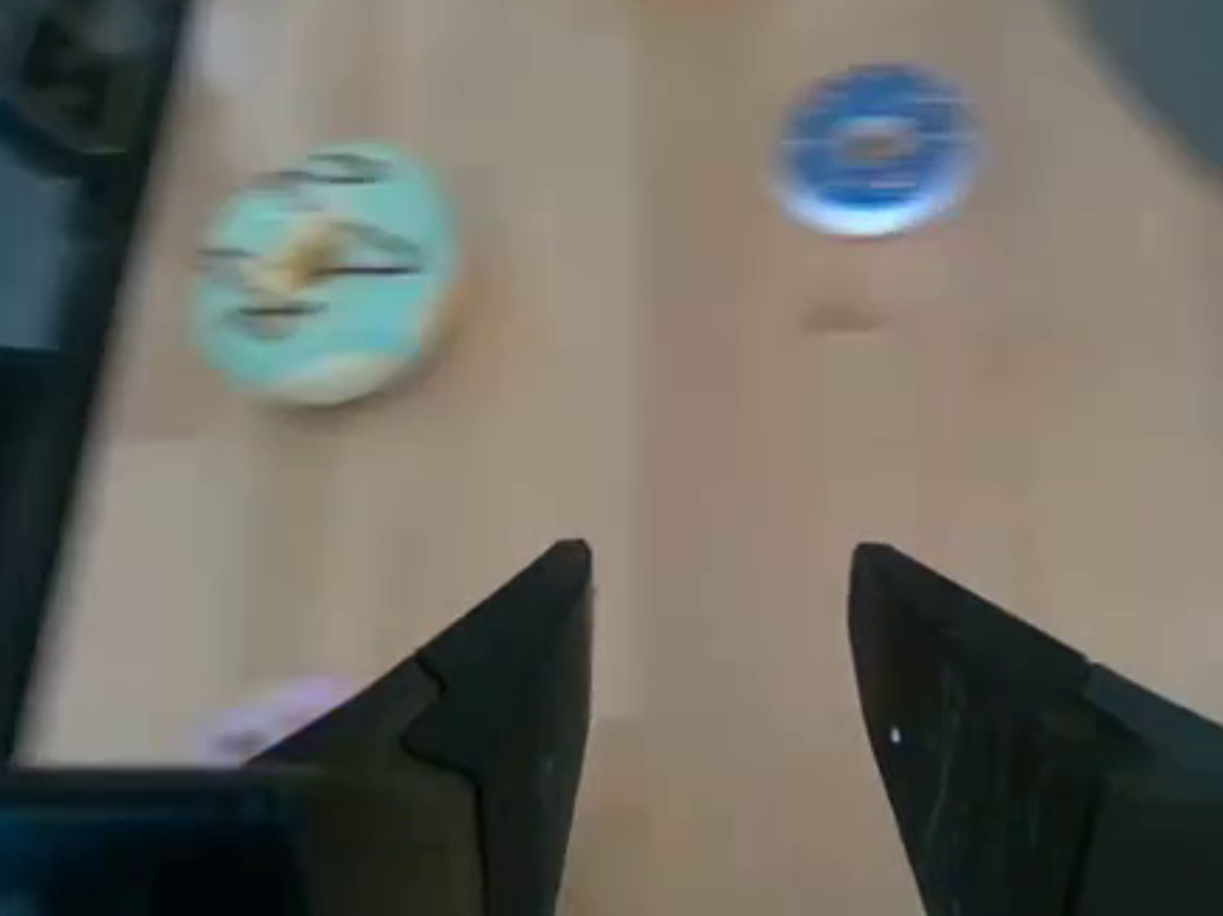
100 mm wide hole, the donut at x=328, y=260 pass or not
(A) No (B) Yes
B
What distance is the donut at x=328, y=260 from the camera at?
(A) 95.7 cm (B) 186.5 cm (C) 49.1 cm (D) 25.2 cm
D
